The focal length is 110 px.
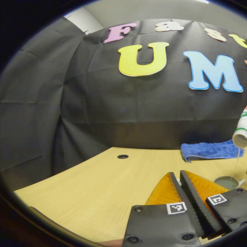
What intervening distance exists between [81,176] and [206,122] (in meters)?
0.757

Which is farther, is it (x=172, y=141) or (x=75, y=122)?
(x=75, y=122)

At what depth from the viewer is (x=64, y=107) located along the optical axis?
0.870 metres

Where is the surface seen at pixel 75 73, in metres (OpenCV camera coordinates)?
(-0.458, -0.495, 0.806)

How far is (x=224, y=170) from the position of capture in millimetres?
246

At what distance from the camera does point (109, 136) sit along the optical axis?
0.786 meters

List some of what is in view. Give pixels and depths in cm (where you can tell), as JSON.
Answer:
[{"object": "open pale teapot", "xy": [228, 182]}, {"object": "cloth", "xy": [209, 151], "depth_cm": 42.8}]

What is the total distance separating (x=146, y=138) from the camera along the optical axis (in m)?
0.693

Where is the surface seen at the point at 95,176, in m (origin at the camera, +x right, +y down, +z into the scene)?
(-0.121, 0.231, 0.371)

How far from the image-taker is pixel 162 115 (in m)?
0.632

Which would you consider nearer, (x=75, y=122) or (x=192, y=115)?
(x=192, y=115)

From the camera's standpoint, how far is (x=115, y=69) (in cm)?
69.1

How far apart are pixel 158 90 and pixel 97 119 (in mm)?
482

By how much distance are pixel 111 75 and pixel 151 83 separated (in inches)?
11.62

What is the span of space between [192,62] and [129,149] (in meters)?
0.800

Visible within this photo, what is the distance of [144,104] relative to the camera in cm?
65.9

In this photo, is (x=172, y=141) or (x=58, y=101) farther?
(x=58, y=101)

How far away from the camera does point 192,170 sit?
13.26 inches
